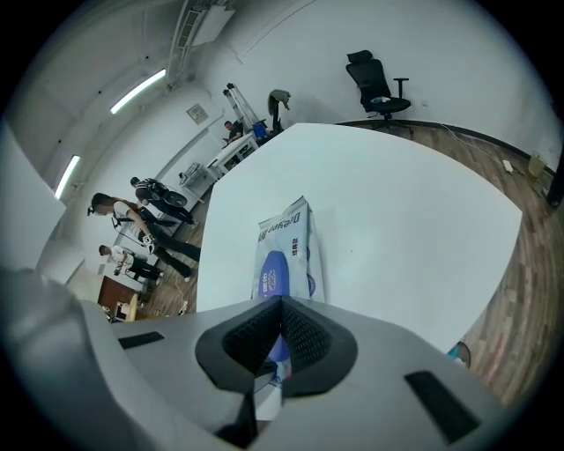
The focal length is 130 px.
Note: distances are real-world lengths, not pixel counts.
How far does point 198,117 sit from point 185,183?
1.873 metres

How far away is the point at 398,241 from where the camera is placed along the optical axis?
0.448ft

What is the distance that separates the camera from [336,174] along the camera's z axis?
259 mm

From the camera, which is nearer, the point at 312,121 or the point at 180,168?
the point at 312,121

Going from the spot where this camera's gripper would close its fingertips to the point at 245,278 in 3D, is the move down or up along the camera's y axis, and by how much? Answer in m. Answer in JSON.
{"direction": "down", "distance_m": 0.036}

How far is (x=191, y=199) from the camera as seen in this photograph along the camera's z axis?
3255 mm

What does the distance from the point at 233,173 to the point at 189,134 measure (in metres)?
3.717

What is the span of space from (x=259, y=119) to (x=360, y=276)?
12.942ft

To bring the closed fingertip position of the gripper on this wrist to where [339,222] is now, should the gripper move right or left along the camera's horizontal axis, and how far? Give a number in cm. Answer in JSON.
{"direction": "right", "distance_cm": 9.5}

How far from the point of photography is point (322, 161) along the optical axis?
1.014 ft

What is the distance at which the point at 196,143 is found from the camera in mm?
2828

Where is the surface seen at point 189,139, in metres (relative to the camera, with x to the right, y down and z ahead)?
(-2.454, -2.374, 2.685)

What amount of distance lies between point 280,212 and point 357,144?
0.271 metres

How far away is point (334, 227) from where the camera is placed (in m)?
0.195

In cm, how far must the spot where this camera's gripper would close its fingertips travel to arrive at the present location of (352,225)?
14.6

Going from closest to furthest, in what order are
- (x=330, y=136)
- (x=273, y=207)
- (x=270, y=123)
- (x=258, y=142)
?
(x=273, y=207), (x=330, y=136), (x=258, y=142), (x=270, y=123)

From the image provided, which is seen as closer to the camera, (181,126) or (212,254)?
(212,254)

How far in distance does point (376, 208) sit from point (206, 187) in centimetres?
424.3

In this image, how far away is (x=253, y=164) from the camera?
1.788 feet

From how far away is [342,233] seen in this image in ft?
0.602

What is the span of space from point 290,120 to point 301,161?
300.9cm

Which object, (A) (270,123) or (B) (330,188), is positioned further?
(A) (270,123)

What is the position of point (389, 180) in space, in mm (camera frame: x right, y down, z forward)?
(188, -87, 189)

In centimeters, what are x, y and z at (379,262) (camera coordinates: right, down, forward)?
(11.7, 4.1, 13.7)

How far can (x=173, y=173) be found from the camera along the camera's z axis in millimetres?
2714

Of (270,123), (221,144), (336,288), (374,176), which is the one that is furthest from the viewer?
(221,144)

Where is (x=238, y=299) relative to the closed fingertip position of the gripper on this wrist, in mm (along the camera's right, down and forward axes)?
(-69, 69, 99)
